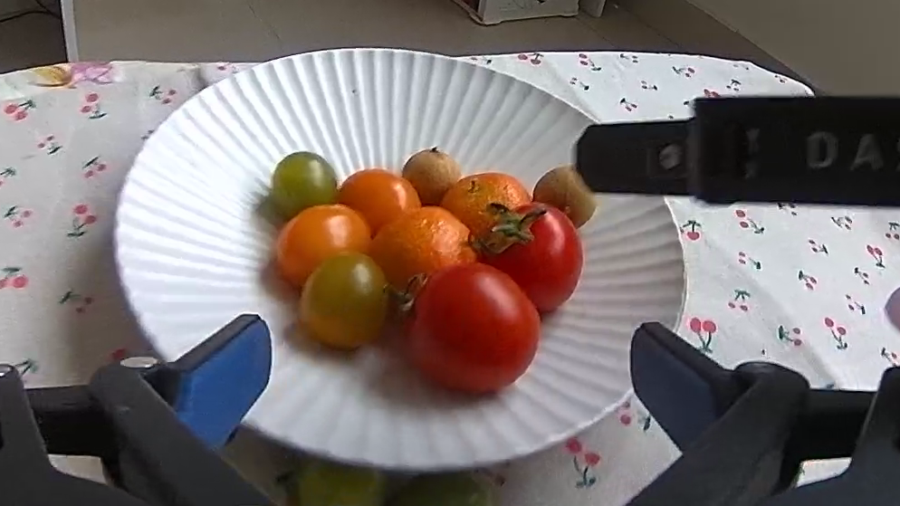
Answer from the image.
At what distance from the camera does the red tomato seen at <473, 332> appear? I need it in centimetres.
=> Approximately 19.3 centimetres.
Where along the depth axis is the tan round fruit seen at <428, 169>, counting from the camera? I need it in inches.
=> I'd say 10.8 inches.
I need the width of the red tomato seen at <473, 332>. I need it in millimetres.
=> Just about 39 millimetres.
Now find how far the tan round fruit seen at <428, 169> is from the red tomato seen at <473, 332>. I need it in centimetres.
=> ~9.5 centimetres
